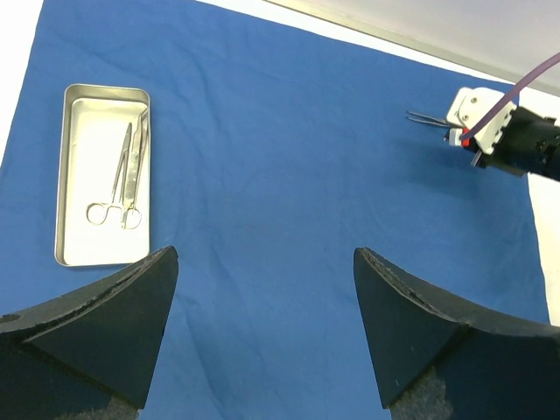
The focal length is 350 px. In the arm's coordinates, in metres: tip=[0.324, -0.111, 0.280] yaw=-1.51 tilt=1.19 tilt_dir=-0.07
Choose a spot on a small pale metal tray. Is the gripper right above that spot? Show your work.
Small pale metal tray: pixel (98, 115)
Where the gripper would land: (206, 291)
Offset right in the image ≈ -0.141 m
Offset up in the image ≈ 0.198 m
Image right, in the arm's axes = (cos(yaw), sin(yaw)) = (cos(-1.51), sin(-1.51)) = (0.061, -0.998)
Image up, in the arm's axes = (-sin(yaw), cos(yaw)) = (0.998, 0.061)
Move = offset right · image right + offset up · image up = -0.141 · (0.061, -0.998) + 0.198 · (0.998, 0.061) = (0.189, 0.153) m
Target = tip + move = (0.324, -0.111) + (0.189, 0.153) = (0.513, 0.042) m
Distance to move = √(0.189² + 0.153²) = 0.243 m
Lined up (within 0.02 m)? 0.243 ≥ 0.02, so no
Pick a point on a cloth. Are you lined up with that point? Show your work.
Cloth: pixel (290, 162)
Where the gripper would land: (206, 291)
Offset right in the image ≈ 0.099 m
Offset up in the image ≈ 0.172 m
Image right, in the arm's axes = (cos(yaw), sin(yaw)) = (cos(-1.51), sin(-1.51)) = (0.061, -0.998)
Image up, in the arm's axes = (-sin(yaw), cos(yaw)) = (0.998, 0.061)
Move = offset right · image right + offset up · image up = 0.099 · (0.061, -0.998) + 0.172 · (0.998, 0.061) = (0.178, -0.088) m
Target = tip + move = (0.324, -0.111) + (0.178, -0.088) = (0.502, -0.199) m
Distance to move = √(0.178² + (-0.088)²) = 0.199 m
Lined up (within 0.02 m)? 0.199 ≥ 0.02, so no
